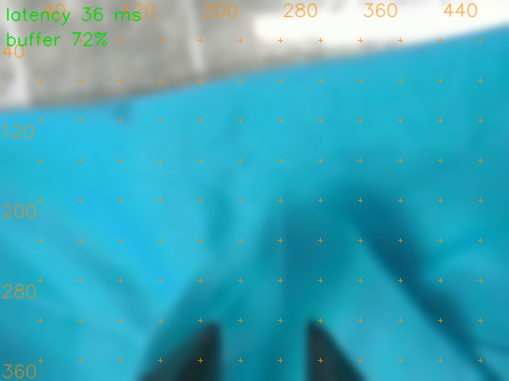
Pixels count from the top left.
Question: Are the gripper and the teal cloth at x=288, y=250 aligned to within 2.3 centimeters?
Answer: No.

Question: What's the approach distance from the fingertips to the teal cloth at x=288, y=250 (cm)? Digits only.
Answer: 5.7

